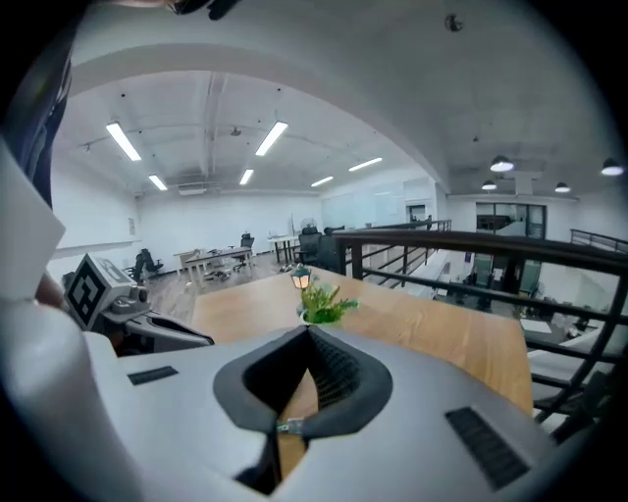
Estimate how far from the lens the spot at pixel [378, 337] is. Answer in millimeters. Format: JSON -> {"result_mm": 360}
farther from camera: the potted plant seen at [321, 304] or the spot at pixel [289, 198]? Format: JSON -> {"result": "spot at pixel [289, 198]"}
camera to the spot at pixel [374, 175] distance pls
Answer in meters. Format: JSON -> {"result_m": 4.32}
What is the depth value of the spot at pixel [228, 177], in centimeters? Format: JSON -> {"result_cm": 428}
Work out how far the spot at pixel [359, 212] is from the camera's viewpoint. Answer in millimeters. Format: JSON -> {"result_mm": 4666}
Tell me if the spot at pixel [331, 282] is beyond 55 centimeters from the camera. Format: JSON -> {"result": true}
